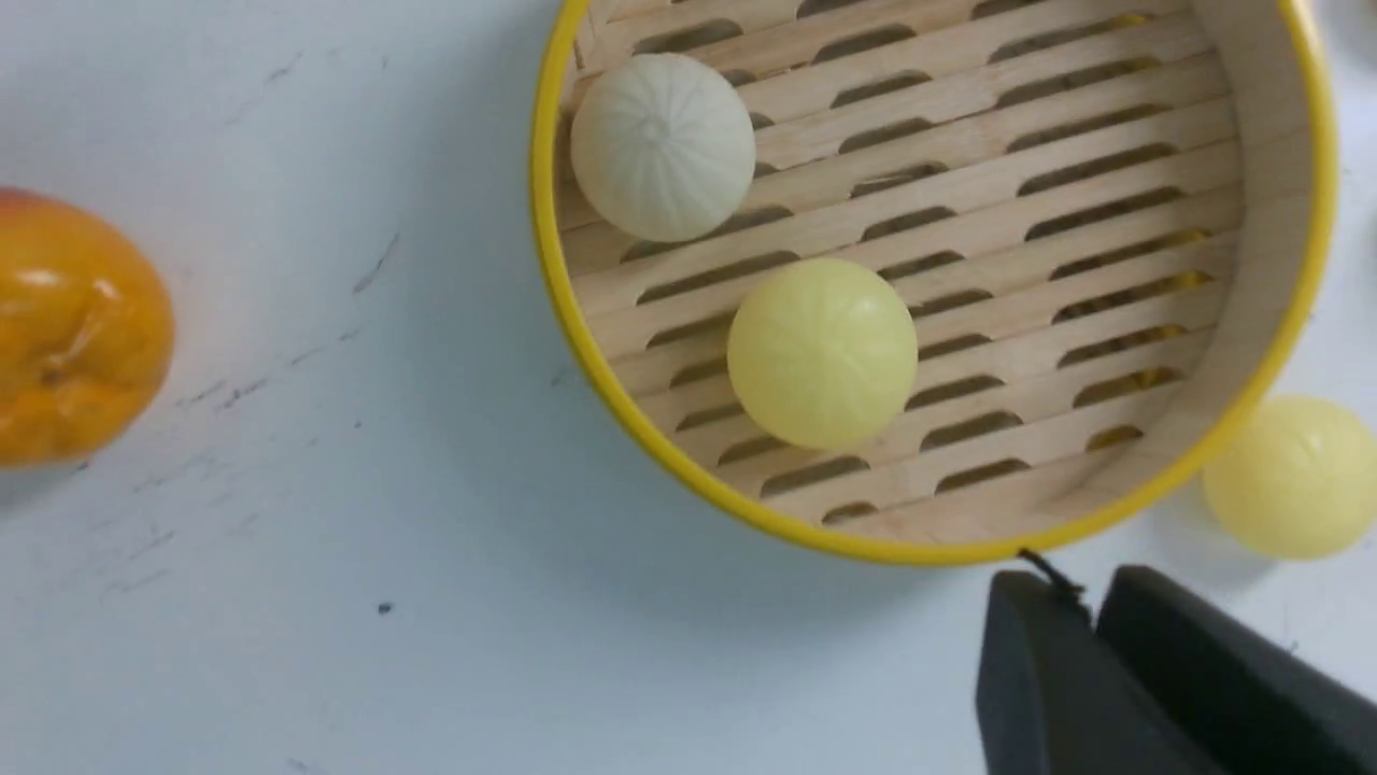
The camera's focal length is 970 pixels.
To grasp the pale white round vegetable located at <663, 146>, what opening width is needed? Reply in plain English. Close to 51 mm.
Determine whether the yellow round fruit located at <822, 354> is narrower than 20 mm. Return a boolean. false
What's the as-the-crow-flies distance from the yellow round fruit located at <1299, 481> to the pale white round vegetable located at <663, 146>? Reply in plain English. Close to 220 mm.
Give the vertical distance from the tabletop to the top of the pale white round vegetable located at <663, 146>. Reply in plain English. It reaches 65 mm.
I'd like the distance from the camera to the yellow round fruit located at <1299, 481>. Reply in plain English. About 301 mm from the camera.
